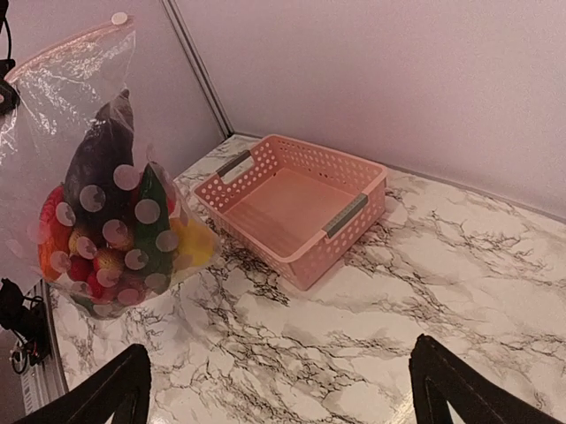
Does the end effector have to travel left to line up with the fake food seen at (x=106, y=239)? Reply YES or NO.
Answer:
YES
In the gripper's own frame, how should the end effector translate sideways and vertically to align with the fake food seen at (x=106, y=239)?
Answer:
left 166 millimeters / down 56 millimeters
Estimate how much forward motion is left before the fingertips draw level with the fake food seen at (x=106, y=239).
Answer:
167 millimeters
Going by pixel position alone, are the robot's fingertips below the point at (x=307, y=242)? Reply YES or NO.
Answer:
YES
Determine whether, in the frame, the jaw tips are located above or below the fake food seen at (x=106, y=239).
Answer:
below
